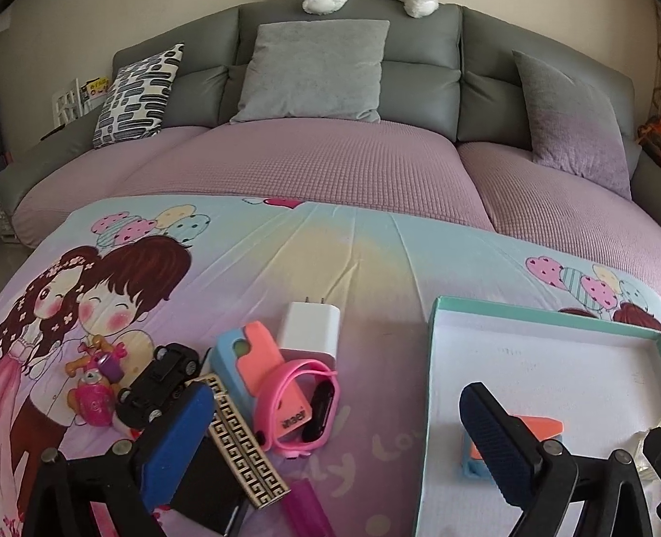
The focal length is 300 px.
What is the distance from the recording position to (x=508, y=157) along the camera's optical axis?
612 millimetres

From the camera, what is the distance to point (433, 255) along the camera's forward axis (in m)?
0.288

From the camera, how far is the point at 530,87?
58.3cm

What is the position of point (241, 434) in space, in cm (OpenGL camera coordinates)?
(-4.7, -8.5, -13.1)

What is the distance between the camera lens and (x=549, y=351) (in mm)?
193

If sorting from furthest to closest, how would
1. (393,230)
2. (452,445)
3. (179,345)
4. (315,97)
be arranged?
(315,97) → (393,230) → (179,345) → (452,445)

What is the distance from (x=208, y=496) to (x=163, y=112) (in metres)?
1.153

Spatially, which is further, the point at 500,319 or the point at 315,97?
the point at 315,97

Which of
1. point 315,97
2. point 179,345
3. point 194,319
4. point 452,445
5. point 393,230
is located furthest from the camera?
point 315,97

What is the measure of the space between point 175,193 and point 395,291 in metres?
0.393

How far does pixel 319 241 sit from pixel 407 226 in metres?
0.105

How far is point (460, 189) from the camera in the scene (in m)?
0.455

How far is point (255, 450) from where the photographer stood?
0.414 feet

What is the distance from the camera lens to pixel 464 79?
736 mm

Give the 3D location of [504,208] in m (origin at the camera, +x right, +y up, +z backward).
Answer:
(0.294, 0.109, -0.436)

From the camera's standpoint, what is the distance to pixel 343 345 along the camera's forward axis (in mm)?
214

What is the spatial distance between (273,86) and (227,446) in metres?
0.820

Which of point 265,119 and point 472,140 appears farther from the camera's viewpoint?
point 472,140

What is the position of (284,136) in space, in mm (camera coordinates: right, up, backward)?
(-98, 287, -591)

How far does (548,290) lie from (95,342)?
43.4cm

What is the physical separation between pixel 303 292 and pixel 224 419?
0.444 feet

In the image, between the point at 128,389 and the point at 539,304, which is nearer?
the point at 128,389

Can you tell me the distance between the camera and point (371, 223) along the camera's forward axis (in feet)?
1.096
